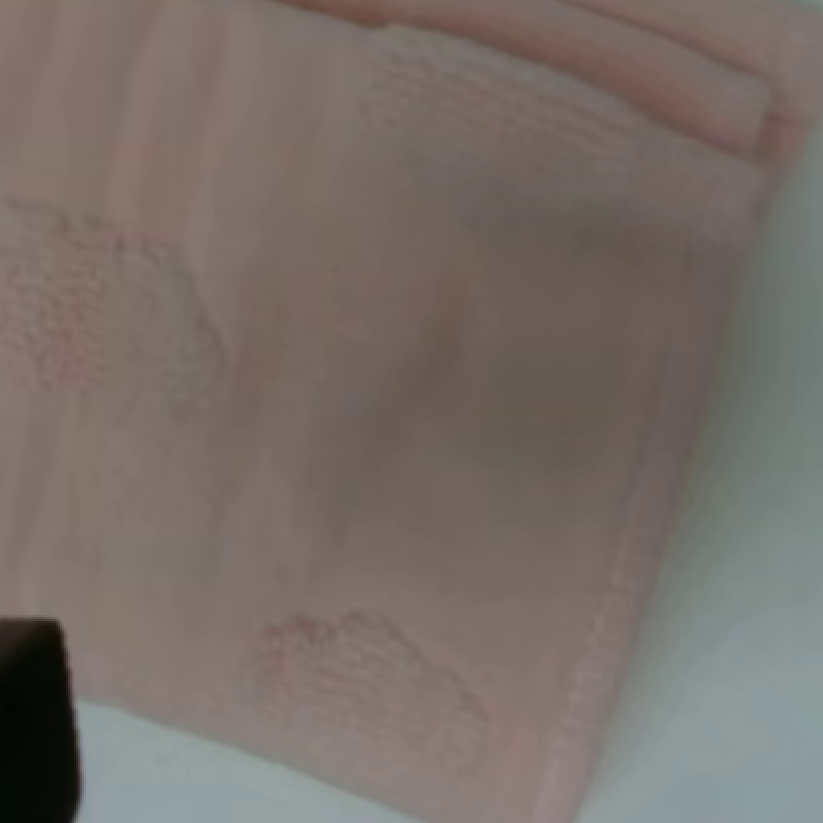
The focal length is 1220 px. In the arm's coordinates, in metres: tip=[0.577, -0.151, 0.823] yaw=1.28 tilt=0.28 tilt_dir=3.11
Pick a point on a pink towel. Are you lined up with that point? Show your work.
Pink towel: at (287, 343)
Where the gripper would land: (525, 536)
Gap right in the image ≈ -0.034 m
Gap up in the image ≈ 0.026 m
Image right, in the arm's axes = (cos(yaw), sin(yaw)) = (cos(1.28), sin(1.28)) = (0.287, 0.958)
Image up, in the arm's axes = (-sin(yaw), cos(yaw)) = (-0.958, 0.287)
Move = gap right · image right + gap up · image up = -0.034 · (0.287, 0.958) + 0.026 · (-0.958, 0.287) = (-0.035, -0.025) m
New position = tip + move = (0.577, -0.151) + (-0.035, -0.025) = (0.542, -0.176) m
Length of the move = √((-0.035)² + (-0.025)²) = 0.043 m
Lined up (within 0.02 m)? 0.043 ≥ 0.02, so no
